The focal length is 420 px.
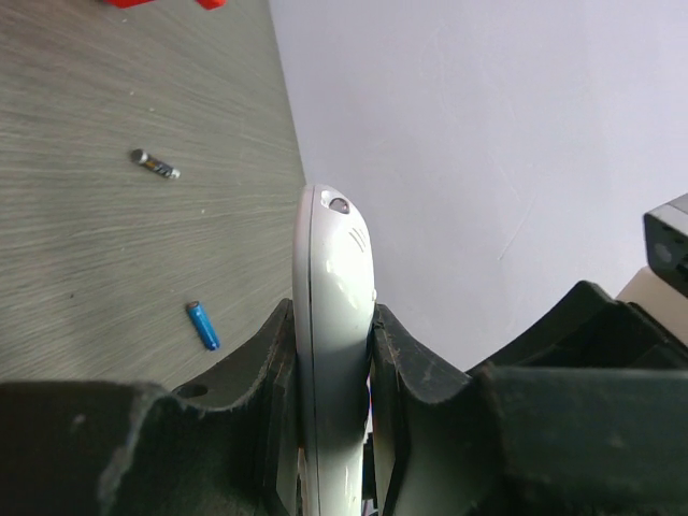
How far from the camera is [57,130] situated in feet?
0.754

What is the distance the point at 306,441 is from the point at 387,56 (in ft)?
2.366

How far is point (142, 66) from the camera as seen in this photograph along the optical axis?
31.8cm

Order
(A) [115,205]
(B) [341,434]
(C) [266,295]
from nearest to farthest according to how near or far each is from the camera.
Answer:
(B) [341,434] < (A) [115,205] < (C) [266,295]

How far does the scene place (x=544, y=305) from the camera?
2.401 feet

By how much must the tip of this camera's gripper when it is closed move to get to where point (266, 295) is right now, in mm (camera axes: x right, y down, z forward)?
(-85, 21, 323)

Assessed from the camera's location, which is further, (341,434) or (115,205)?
(115,205)

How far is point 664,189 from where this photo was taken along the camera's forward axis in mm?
678

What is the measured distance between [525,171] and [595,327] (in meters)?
0.555

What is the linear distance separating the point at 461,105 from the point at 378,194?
20.1cm

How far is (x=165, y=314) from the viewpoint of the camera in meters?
0.292

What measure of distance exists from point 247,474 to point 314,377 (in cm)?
4.5

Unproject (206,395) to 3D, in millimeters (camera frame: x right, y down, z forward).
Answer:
(-23, 23, 71)

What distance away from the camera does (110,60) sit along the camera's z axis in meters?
0.283

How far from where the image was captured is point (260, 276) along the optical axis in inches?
18.39

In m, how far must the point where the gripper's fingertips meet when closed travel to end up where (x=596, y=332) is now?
0.149

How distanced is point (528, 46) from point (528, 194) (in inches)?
9.33

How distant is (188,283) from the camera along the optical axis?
0.329 metres

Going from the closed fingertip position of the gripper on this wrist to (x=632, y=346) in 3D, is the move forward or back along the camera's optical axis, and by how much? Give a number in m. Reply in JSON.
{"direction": "forward", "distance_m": 0.050}

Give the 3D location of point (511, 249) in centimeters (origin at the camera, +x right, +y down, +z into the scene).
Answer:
(28.7, -1.8, 72.8)

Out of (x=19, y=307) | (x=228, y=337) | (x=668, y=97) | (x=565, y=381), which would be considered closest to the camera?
(x=565, y=381)

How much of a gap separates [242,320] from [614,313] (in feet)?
1.004

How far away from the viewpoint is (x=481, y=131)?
0.707 m

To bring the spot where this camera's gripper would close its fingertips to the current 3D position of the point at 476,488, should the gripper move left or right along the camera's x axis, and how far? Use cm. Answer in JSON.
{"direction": "right", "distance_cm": 1.6}

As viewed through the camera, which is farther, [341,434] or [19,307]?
[19,307]

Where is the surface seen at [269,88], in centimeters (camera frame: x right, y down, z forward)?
(-11.1, -25.2, 61.7)

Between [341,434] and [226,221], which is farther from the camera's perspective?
[226,221]
